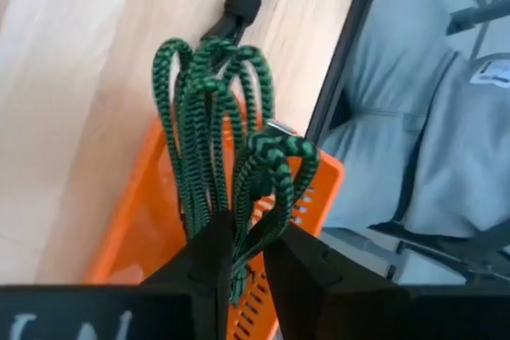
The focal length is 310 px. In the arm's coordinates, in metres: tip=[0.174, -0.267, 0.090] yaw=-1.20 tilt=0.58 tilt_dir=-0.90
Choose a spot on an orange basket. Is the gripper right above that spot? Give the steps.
Orange basket: at (144, 241)
Going straight down, the gripper lands at: (155, 180)
Offset right in the image ≈ -0.009 m
Offset up in the image ≈ -0.039 m
Image right, in the arm's axes = (cos(yaw), sin(yaw)) = (cos(-1.20), sin(-1.20)) = (0.362, -0.932)
Image up, in the arm's axes = (-sin(yaw), cos(yaw)) = (0.932, 0.362)
Move = offset right × image right + offset up × image up = -0.009 × (0.362, -0.932) + (-0.039) × (0.932, 0.362) = (-0.040, -0.006) m
Target = tip + move = (0.174, -0.267) + (-0.040, -0.006) = (0.134, -0.273) m
Distance to move = √((-0.040)² + (-0.006)²) = 0.040 m
Lined up (within 0.02 m)? 0.040 ≥ 0.02, so no
